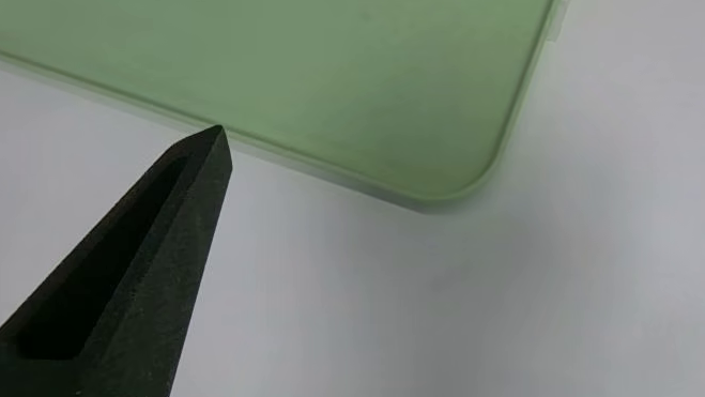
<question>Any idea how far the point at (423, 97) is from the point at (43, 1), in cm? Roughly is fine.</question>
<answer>about 25 cm</answer>
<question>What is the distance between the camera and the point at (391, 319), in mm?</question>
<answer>about 336 mm</answer>
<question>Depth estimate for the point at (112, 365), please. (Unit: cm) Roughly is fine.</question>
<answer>about 8 cm</answer>
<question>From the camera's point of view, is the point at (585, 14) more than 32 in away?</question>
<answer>no</answer>
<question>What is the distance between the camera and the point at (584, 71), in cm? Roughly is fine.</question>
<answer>about 34 cm</answer>
